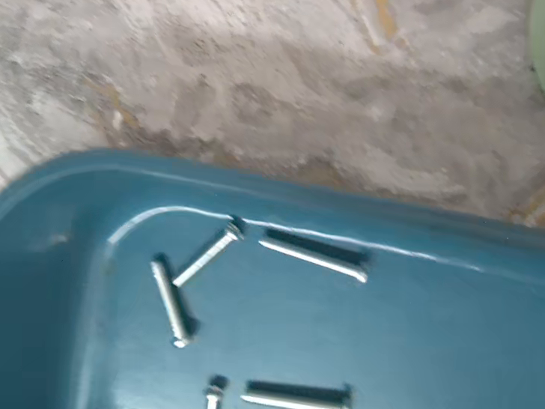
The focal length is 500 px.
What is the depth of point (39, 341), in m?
0.179
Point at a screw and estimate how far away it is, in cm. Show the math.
Position in the image: (231, 233)
Edge pixels: (177, 287), (238, 226)
Size in pixels = sqrt((238 - 177)^2 + (287 - 226)^2) = 86 px
Physical size: about 3.4 cm
Distance = focal length * physical size / size in pixels = 500 * 3.4 / 86 = 19.8 cm
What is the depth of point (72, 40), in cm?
21.2
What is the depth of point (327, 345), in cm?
20.3
